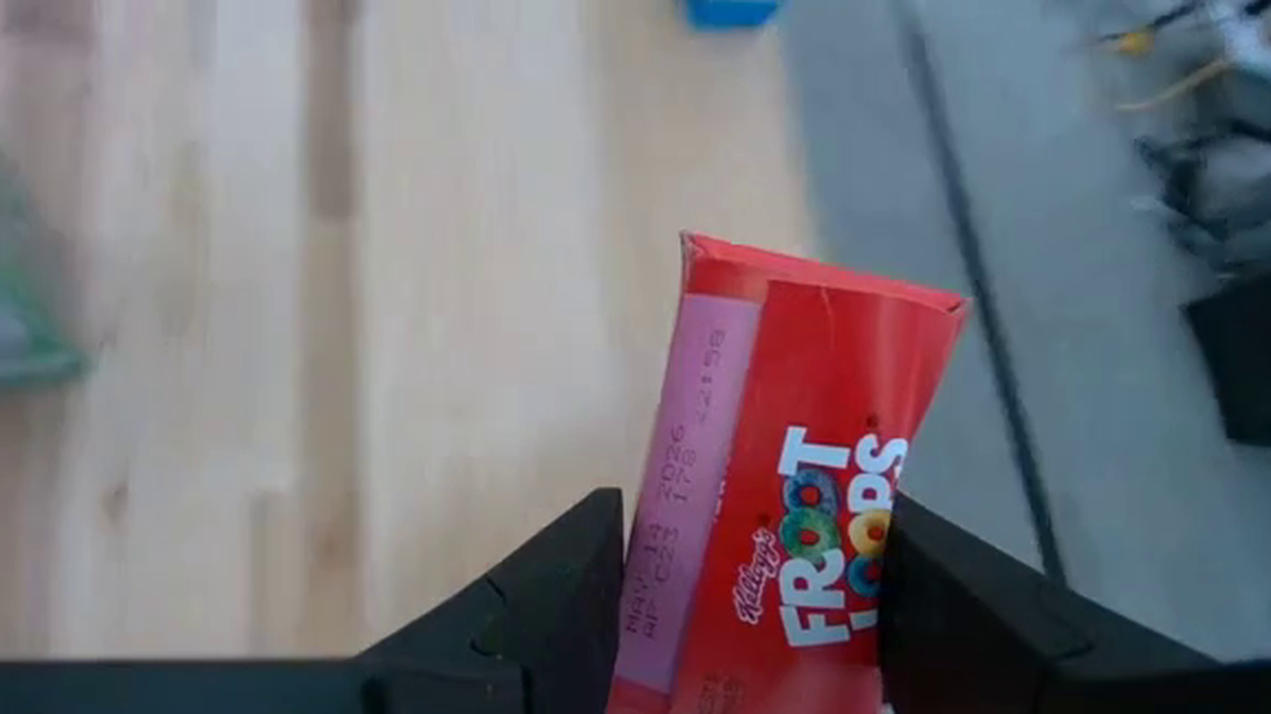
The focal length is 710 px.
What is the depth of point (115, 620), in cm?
28.9
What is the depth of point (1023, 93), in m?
2.243
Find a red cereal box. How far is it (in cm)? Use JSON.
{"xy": [809, 342], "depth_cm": 9.1}
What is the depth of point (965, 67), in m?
2.151
